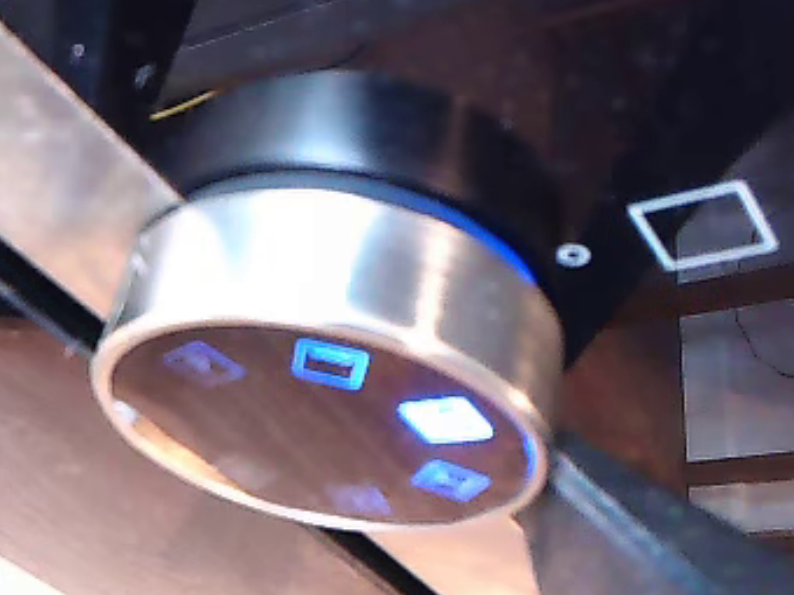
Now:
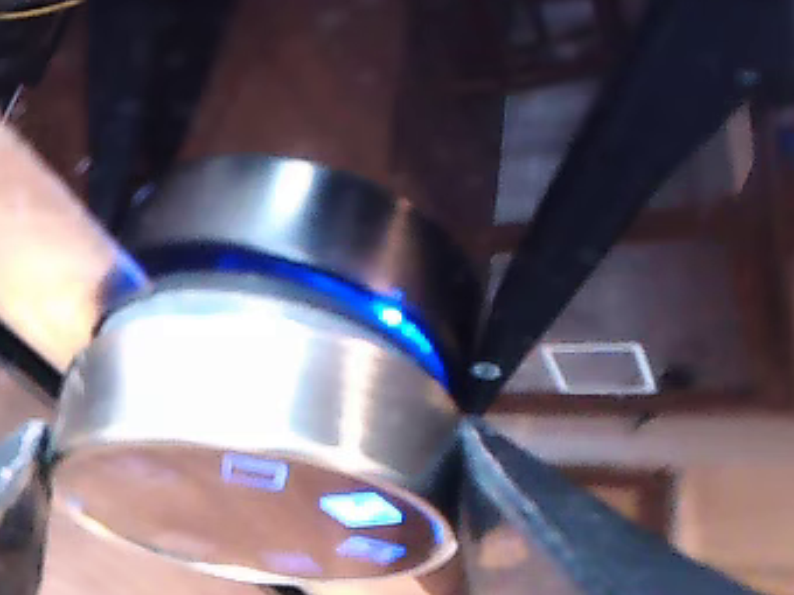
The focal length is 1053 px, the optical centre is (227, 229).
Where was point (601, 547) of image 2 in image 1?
on the gripper
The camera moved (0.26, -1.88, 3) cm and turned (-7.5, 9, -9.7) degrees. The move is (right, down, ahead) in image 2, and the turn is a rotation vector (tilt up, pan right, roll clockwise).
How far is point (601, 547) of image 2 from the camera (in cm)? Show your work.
Same point in image 1: it moves with the camera, so can't triangulate
Depth ≈ 9.6 cm
